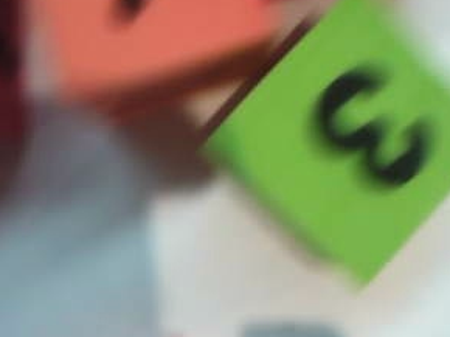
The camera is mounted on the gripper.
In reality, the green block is 4.9 cm wide.
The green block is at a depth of 16.2 cm.
